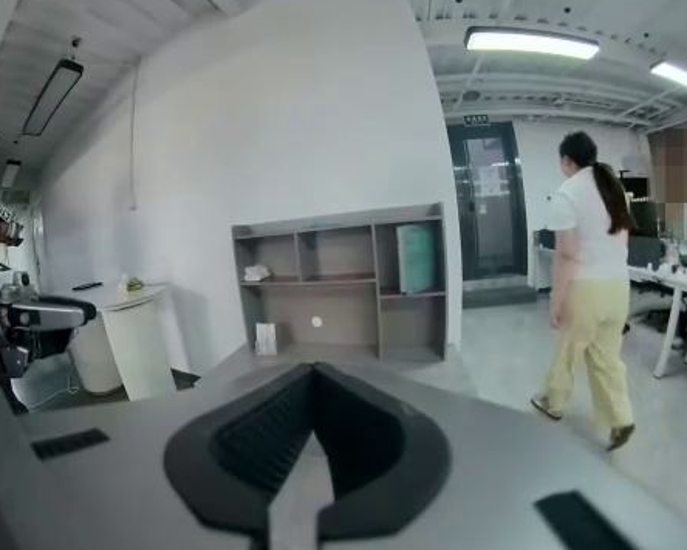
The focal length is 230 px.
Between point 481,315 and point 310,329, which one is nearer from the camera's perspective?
point 310,329

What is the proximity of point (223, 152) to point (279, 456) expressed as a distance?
1308mm

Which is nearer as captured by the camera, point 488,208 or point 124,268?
point 124,268

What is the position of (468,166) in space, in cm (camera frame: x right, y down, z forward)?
(186.8, -153.7, 304.7)

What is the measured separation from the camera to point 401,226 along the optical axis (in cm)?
82.7

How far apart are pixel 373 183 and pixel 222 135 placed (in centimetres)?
83.9

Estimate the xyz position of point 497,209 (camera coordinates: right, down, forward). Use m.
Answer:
(2.310, -0.907, 3.115)

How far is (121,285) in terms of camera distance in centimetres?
98.5

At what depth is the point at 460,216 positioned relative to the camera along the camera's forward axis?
3230mm

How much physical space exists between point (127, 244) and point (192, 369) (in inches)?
41.40

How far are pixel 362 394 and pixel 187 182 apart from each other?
4.781 feet

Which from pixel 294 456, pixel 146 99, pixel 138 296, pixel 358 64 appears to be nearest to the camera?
pixel 294 456

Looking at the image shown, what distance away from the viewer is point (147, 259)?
127.5 centimetres

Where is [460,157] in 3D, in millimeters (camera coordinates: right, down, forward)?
(1759, -1675, 3034)

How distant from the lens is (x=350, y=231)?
999 mm

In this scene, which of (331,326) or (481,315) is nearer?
(331,326)

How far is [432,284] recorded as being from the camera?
93.1 cm

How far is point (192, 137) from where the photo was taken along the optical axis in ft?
3.357

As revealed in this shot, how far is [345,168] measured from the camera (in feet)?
3.044

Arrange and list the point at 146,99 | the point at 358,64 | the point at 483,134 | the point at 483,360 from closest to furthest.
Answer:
the point at 358,64 < the point at 146,99 < the point at 483,360 < the point at 483,134

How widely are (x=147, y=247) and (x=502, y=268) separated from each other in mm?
4275

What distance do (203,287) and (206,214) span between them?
0.425 metres

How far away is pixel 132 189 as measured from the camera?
1.193 m
